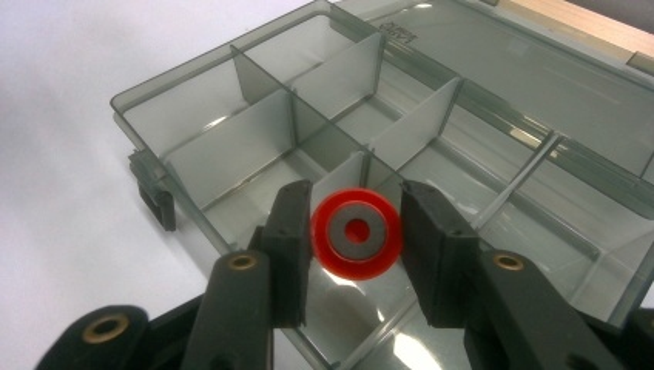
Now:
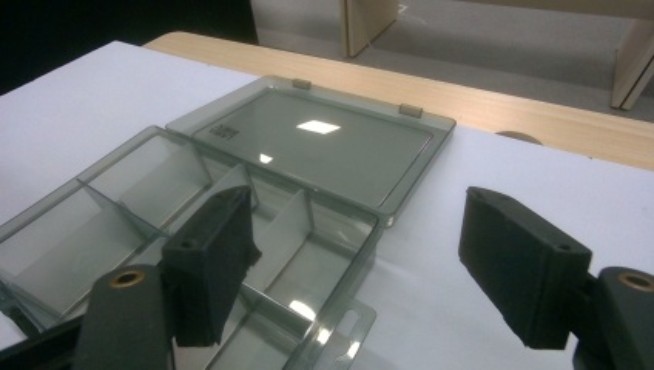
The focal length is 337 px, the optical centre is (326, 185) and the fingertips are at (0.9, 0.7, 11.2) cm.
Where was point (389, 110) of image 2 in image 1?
[609, 56]
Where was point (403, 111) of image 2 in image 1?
[633, 63]
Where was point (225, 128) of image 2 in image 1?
[399, 28]
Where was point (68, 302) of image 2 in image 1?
[207, 198]
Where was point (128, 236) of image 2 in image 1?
[283, 133]
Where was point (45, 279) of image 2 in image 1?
[196, 165]
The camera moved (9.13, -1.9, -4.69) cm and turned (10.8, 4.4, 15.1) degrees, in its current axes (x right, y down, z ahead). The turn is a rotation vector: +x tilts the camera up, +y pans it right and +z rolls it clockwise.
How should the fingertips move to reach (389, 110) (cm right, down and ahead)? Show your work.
Match in image 1: (609, 56)
Lens distortion: small
With the camera's turn undone = (609, 56) rotated by (-10.8, -4.4, -15.1) degrees = (522, 72)
Disparity in x = 522 - 389 = 133 px
Pixels from centre = 522 - 326 = 196 px
Depth = (focal length * move right - pixels from centre * move ahead) / disparity = (337 * 9.13 - 196 * (-4.69)) / 133 = (3076.81 - (-919.24)) / 133 = 3996.05 / 133 = 30.0 cm
Right of the camera = (x - centre x) * depth / focal length = (389 - 326) * 30.0 / 337 = 5.6 cm
Down from the camera = (y - centre y) * depth / focal length = (110 - 185) * 30.0 / 337 = -6.7 cm
From the fingertips = (right, down, depth) - fingertips = (5.6, -6.7, 30.0) - (0.9, 0.7, 11.2) = (4.7, -7.4, 18.8) cm
Between the fingers? no
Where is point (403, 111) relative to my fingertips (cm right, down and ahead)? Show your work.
Match in image 1: (633, 63)
Lens distortion: small
With the camera's turn undone = (633, 63) rotated by (-10.8, -4.4, -15.1) degrees = (543, 73)
Disparity in x = 543 - 403 = 140 px
Pixels from centre = 543 - 326 = 217 px
Depth = (focal length * move right - pixels from centre * move ahead) / disparity = (337 * 9.13 - 217 * (-4.69)) / 140 = (3076.81 - (-1017.73)) / 140 = 4094.54 / 140 = 29.2 cm
Right of the camera = (x - centre x) * depth / focal length = (403 - 326) * 29.2 / 337 = 6.7 cm
Down from the camera = (y - centre y) * depth / focal length = (111 - 185) * 29.2 / 337 = -6.4 cm
From the fingertips = (right, down, depth) - fingertips = (6.7, -6.4, 29.2) - (0.9, 0.7, 11.2) = (5.8, -7.1, 18.0) cm
Between the fingers? no
